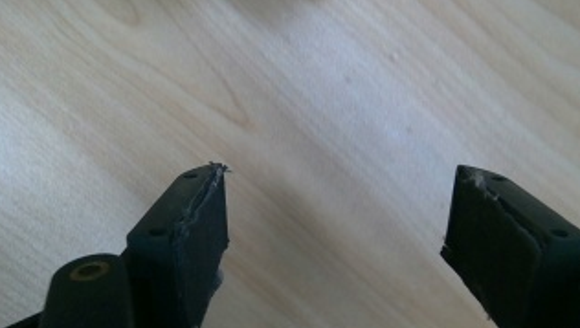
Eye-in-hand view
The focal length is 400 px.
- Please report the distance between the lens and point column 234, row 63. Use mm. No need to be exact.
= 139
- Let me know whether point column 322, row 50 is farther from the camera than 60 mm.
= Yes
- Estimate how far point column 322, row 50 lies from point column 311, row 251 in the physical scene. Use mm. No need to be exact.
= 72
